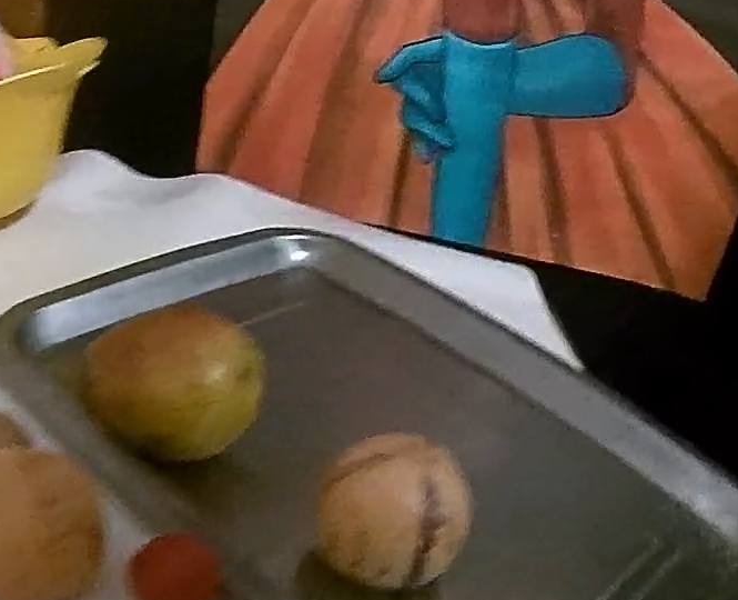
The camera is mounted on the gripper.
The camera sees the tan round fruit @ x=24, y=543 at a depth of 18.7 cm.
The point at x=461, y=88 sits 79.6 cm from the camera.
The segment joining the tan round fruit @ x=24, y=543 and the pale striped melon-like fruit @ x=396, y=510 has a length of 10.2 cm.
The depth offset of the metal tray @ x=679, y=505 relative to the point at x=114, y=353 is 5.4 cm.
The camera's distance to the point at x=636, y=82 is greater than its distance to the pale striped melon-like fruit @ x=396, y=510 by 58.5 cm.
The yellow-green pear @ x=174, y=379 and the metal tray @ x=679, y=505 sit about 20.6 cm from each other.
Of the point at x=48, y=228 and the yellow-green pear @ x=174, y=379, the camera is farther from the point at x=48, y=228.
